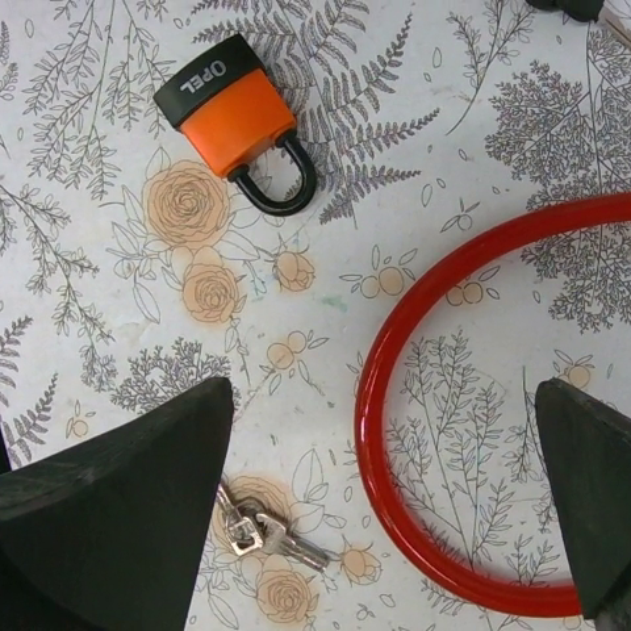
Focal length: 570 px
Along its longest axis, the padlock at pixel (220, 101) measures 73 mm.
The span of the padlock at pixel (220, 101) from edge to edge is 41 mm.
